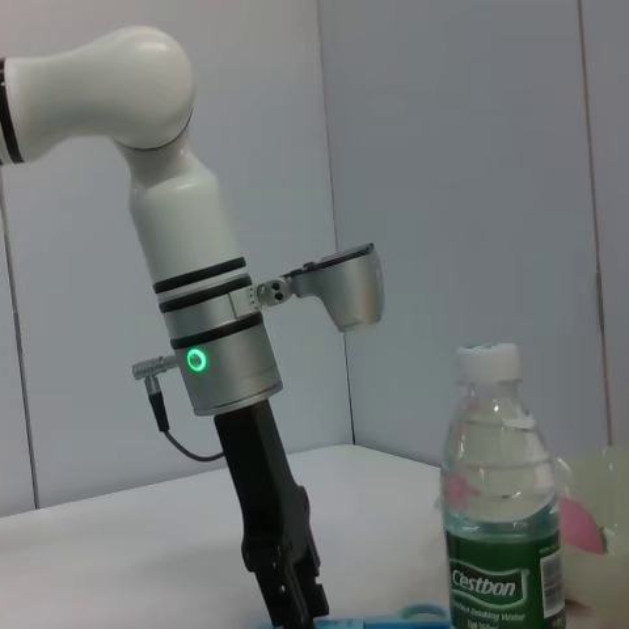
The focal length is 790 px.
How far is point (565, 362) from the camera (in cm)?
69.4
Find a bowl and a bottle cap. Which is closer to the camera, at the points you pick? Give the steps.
Bowl: at (613, 484), depth ≈ 61.0 cm
Bottle cap: at (482, 363), depth ≈ 41.4 cm
Compare the depths: 41.4 < 61.0
Closer: bottle cap
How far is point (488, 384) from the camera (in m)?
0.415
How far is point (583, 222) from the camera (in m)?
0.658
